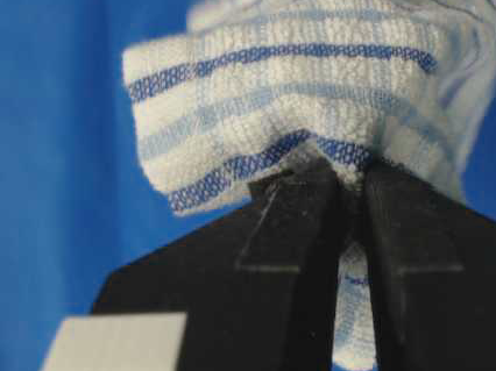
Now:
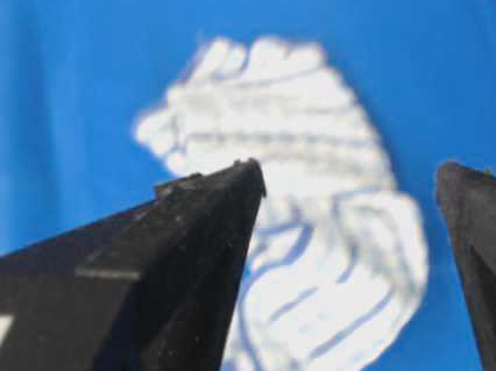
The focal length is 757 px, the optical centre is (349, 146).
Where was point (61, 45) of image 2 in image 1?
[129, 13]
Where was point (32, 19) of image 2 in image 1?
out of view
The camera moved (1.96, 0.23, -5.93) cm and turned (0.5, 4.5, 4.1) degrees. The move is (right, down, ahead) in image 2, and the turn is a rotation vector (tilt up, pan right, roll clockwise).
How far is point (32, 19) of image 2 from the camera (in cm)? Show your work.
In image 1: out of view, so can't triangulate
Estimated depth ~ 45.2 cm
